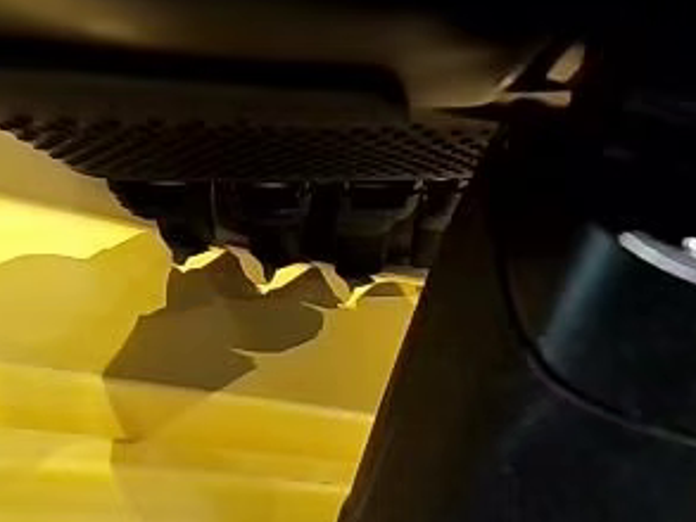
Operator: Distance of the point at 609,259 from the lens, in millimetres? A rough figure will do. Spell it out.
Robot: sixty millimetres
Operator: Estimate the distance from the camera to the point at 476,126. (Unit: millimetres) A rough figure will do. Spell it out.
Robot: seventy-three millimetres
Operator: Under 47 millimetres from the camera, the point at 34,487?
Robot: no
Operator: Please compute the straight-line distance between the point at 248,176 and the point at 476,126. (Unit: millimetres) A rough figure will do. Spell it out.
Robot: thirty-one millimetres
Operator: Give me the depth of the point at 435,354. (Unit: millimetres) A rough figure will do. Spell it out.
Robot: seventy-five millimetres
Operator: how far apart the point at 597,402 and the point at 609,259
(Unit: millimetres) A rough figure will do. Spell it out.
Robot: fourteen millimetres
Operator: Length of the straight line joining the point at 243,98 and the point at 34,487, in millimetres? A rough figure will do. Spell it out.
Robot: seventy-three millimetres
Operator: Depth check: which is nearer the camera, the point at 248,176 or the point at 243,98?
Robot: the point at 243,98
